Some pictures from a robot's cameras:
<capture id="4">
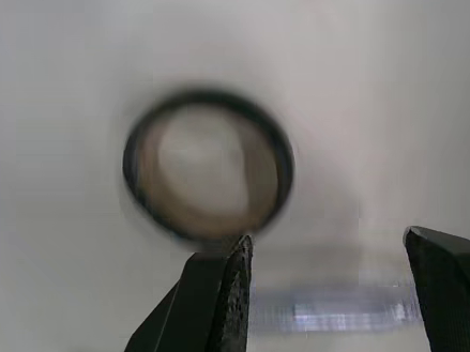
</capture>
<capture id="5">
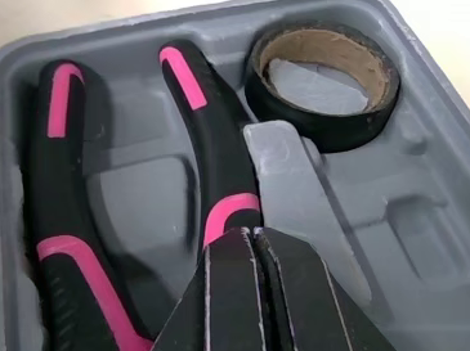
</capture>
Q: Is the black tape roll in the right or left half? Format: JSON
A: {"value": "right"}
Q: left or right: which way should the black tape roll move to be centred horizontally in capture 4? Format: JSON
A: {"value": "right"}
